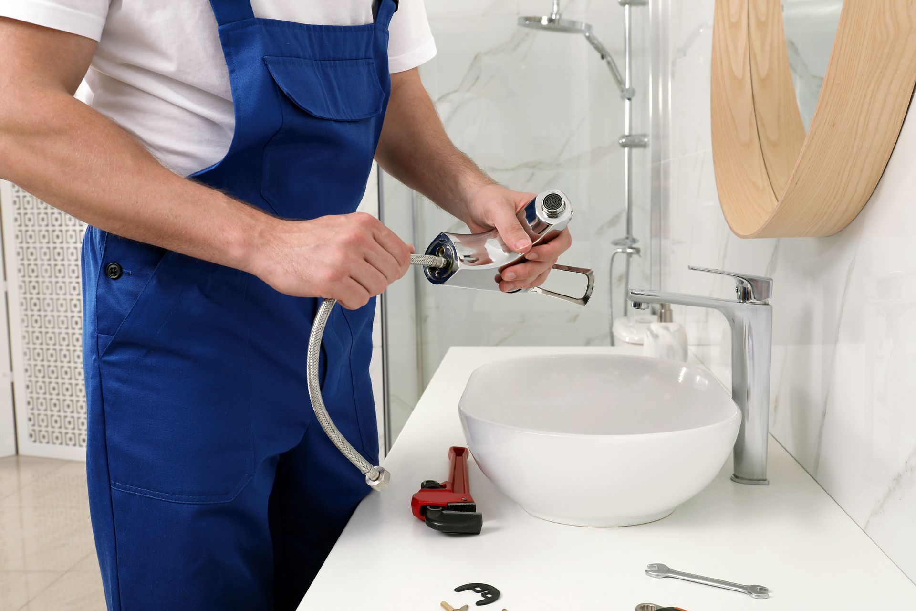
With the gripper opened to 0.05 m, will the white soap dispenser @ 666,337 fit between the fingers? Answer yes or no.
no
How far is the combination wrench @ 707,581 to the chrome hardware @ 743,362? Tell me briefly.
I'd say 0.4 m.
Give an estimate of the overall length of the chrome hardware @ 743,362. Tell me briefly.
0.3 m or so.
narrower than 0.05 m, the shower arm pipe @ 610,64? Answer yes or no.
yes
Can you tell whether the red pipe wrench @ 449,499 is broader than 0.11 m? Answer yes or no.
no
At what distance from the camera does the red pipe wrench @ 449,499 appear? Tell me briefly.
I'd say 1.4 m.
